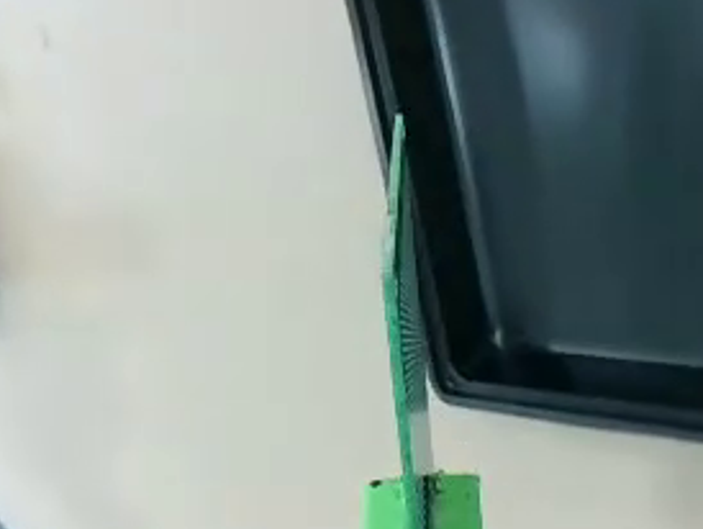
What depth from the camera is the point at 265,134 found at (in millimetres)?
391

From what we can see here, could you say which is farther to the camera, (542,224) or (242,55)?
(242,55)

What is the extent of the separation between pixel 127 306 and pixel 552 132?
0.295 meters

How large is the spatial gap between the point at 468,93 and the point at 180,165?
0.562 ft

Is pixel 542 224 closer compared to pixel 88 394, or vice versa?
pixel 542 224

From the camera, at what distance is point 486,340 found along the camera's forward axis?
1.120 feet

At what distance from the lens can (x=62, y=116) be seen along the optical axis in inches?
19.25

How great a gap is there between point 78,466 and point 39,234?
0.185m

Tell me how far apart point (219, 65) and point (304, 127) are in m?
0.053

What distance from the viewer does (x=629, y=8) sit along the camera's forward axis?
10.49 inches

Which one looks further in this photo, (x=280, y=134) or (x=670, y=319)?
(x=280, y=134)

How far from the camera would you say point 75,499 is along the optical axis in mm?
667

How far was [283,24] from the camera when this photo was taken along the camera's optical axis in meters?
0.363

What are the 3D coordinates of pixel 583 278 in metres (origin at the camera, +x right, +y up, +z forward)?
(0.079, -0.005, 0.312)

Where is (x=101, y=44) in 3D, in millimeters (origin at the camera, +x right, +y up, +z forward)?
(-126, 109, 446)

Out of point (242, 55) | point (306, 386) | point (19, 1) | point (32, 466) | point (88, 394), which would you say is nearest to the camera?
point (242, 55)

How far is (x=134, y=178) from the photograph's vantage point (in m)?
0.465

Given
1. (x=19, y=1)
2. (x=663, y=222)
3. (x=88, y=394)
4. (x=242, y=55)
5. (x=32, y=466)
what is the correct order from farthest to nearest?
(x=32, y=466)
(x=88, y=394)
(x=19, y=1)
(x=242, y=55)
(x=663, y=222)

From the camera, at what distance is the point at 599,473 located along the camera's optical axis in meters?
0.341

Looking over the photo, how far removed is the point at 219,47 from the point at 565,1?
16.7 centimetres

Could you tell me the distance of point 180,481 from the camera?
0.549 m

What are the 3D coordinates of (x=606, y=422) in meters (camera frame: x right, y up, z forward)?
(0.083, -0.052, 0.292)

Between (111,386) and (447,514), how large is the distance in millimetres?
459
